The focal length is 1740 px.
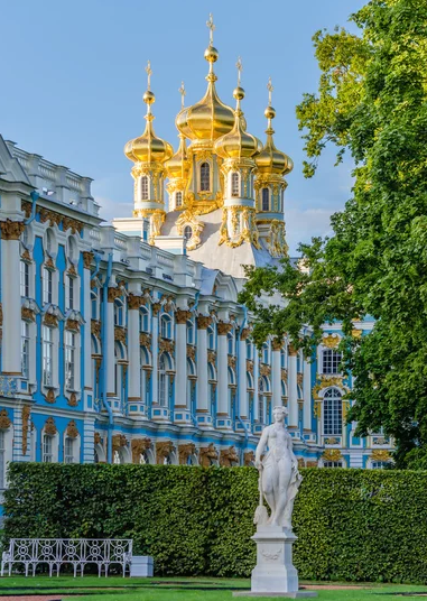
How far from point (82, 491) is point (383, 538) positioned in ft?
22.9

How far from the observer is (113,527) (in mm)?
39623

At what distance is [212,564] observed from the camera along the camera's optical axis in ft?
129

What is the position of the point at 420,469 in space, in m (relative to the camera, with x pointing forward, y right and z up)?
(41.85, 4.99, -4.06)

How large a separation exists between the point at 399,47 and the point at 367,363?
9032 millimetres

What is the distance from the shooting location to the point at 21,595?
30.2 meters

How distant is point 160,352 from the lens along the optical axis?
77824 mm

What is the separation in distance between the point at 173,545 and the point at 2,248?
1862 centimetres

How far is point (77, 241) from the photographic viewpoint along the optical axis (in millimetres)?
62289

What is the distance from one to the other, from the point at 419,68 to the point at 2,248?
65.2ft

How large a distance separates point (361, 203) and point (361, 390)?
6.61 metres

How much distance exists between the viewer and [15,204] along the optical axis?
5581 cm

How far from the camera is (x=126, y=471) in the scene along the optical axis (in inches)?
1576

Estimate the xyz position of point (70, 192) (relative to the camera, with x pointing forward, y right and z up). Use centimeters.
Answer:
(6181, -511, 385)

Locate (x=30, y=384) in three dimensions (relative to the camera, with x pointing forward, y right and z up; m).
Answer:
(56.82, -5.98, -2.73)

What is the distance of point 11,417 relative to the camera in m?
54.6

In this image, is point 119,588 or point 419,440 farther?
point 419,440

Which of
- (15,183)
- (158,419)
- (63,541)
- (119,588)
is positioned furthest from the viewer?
(158,419)

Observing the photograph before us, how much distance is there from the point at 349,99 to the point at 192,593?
20049mm

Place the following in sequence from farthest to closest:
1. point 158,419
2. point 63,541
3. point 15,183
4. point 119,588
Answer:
point 158,419, point 15,183, point 63,541, point 119,588

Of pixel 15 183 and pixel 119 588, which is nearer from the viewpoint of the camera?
pixel 119 588

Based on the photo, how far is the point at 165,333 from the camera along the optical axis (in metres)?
78.8

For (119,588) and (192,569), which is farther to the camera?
(192,569)
